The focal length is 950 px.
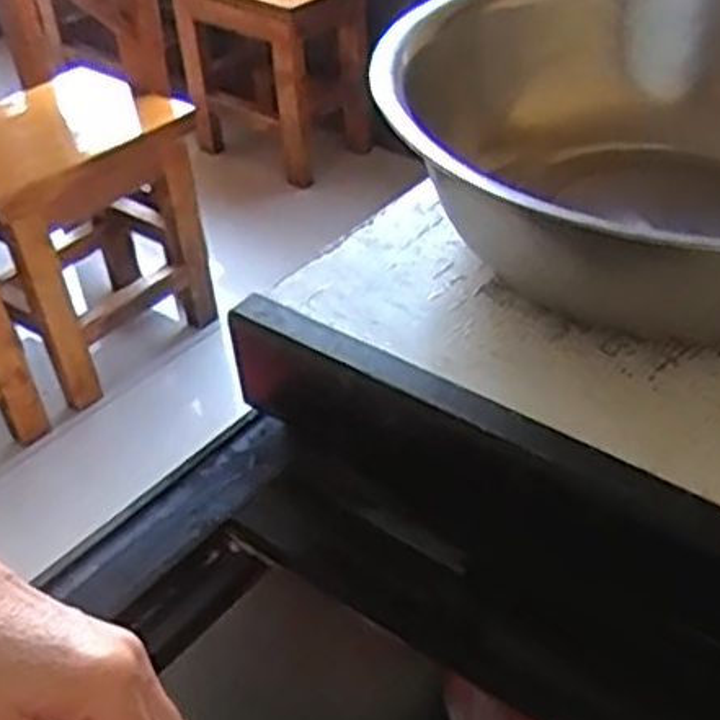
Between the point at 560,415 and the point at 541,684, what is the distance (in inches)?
4.56

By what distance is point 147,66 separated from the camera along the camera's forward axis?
178.8 centimetres

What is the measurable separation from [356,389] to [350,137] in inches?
86.19

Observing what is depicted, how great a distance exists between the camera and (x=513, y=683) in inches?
15.25

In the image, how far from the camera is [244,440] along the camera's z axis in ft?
1.660

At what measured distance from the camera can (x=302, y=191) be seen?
242.5cm

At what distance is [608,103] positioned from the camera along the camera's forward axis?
1.890ft

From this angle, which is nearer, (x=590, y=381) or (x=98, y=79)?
(x=590, y=381)

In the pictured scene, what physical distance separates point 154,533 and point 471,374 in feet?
0.558

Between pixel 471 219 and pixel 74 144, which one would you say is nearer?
pixel 471 219

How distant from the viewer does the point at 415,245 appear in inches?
20.34

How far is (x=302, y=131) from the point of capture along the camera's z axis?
91.94 inches

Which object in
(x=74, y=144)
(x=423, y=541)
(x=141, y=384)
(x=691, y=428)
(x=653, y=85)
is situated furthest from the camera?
(x=74, y=144)

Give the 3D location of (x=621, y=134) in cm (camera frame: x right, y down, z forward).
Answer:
(15.9, -13.6, 58.1)

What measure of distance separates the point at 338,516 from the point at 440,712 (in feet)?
1.063

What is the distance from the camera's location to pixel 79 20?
2.546 metres

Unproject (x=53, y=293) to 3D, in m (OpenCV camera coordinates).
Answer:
(-0.504, -0.106, 1.652)

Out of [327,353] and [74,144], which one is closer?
[327,353]

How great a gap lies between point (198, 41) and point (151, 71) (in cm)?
65.6

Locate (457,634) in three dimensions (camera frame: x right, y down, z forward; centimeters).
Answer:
(4.3, 12.1, 40.7)

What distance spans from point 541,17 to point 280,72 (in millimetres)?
1777

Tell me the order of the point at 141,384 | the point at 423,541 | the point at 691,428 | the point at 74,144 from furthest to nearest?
1. the point at 74,144
2. the point at 141,384
3. the point at 423,541
4. the point at 691,428

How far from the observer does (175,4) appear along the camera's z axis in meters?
2.394
